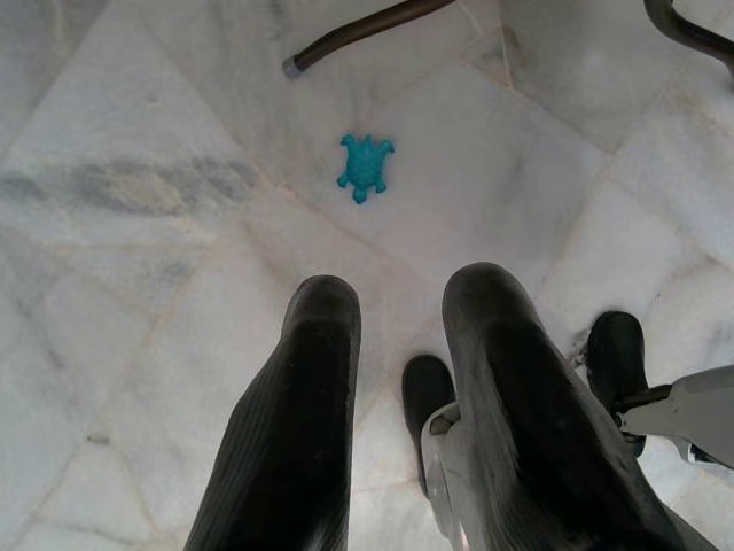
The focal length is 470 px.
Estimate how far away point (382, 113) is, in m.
0.638
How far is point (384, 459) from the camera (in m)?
0.631
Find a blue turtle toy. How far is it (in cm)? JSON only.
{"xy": [364, 165], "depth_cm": 62.0}
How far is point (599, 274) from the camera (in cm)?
63.3
